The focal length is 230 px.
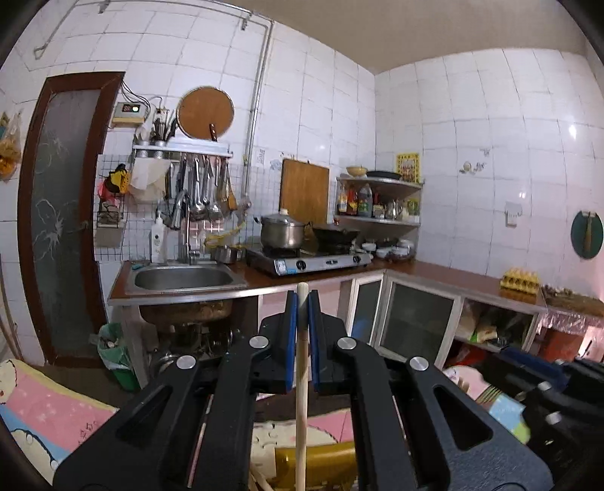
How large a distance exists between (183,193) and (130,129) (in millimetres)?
573

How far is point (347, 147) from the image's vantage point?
1928 mm

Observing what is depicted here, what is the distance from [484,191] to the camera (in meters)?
1.339

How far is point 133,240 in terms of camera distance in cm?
105.8

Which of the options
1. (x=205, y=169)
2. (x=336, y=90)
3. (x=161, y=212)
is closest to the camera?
(x=161, y=212)

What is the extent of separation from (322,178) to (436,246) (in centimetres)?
108.8

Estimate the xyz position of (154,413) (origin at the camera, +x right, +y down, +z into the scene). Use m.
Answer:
(-0.044, 0.052, 0.044)

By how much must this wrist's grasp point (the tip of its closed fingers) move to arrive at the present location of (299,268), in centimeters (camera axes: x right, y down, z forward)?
(-1.3, 10.1, 98.8)

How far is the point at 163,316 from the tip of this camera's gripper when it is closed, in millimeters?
896

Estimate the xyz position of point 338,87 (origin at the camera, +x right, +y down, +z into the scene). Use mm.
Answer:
(337, -1400, 1783)

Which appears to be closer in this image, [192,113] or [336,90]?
[192,113]

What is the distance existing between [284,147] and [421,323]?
1487mm

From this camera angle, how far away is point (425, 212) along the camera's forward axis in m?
1.779

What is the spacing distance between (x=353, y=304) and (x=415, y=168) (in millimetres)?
1341

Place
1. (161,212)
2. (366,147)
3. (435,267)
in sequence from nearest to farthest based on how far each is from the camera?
(161,212)
(435,267)
(366,147)

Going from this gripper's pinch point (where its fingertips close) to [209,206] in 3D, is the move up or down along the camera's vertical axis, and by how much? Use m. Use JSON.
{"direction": "up", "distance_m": 0.223}

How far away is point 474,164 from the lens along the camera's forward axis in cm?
138.4

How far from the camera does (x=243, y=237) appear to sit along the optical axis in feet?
4.714

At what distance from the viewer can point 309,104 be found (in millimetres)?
1625

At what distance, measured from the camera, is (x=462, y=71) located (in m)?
1.263

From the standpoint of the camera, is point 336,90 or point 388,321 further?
point 336,90

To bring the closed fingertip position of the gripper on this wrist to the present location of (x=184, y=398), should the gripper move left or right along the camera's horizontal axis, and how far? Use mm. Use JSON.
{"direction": "left", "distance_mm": 33}

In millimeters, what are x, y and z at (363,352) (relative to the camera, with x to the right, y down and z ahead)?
(21, 38, 71)

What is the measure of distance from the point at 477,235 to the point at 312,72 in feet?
6.098

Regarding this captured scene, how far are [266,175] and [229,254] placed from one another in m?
0.586

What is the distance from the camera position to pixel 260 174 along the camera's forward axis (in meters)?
1.473

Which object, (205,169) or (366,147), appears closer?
(205,169)
